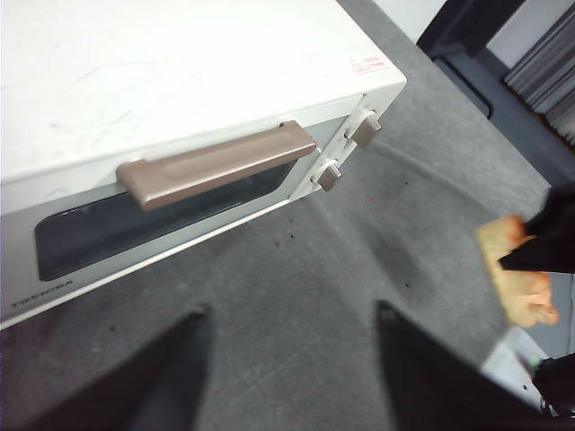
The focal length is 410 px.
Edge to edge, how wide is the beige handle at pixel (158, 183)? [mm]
27 mm.
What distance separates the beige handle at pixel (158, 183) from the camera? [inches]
8.7 in.
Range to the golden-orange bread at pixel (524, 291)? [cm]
35.4 cm.
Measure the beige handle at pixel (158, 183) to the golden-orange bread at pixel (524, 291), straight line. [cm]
31.3 cm.
